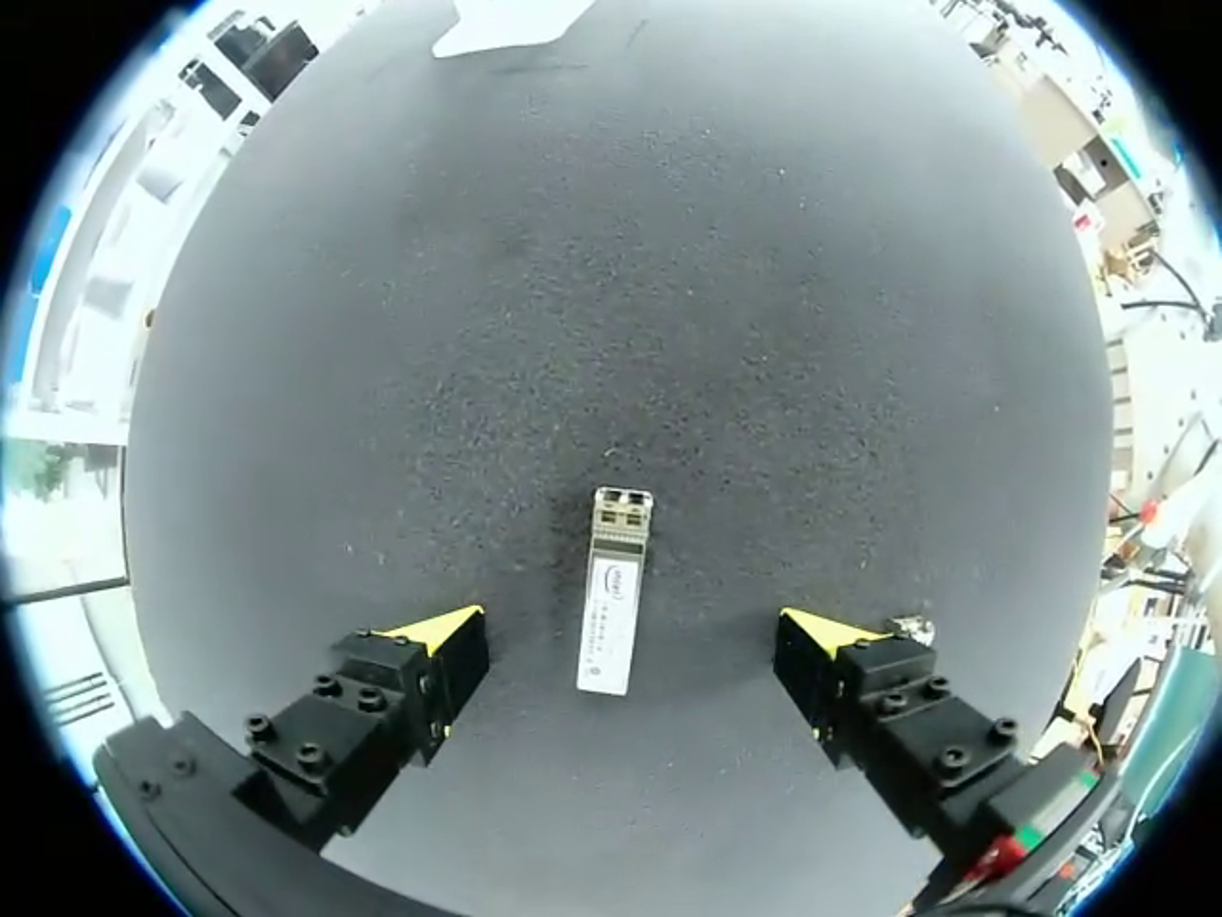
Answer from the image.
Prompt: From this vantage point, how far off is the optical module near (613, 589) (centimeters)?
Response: 9.5

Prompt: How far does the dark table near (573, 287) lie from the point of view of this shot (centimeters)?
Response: 10.6

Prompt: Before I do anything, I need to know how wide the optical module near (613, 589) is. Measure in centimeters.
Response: 1.3

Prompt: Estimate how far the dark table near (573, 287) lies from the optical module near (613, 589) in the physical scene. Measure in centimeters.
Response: 8.3

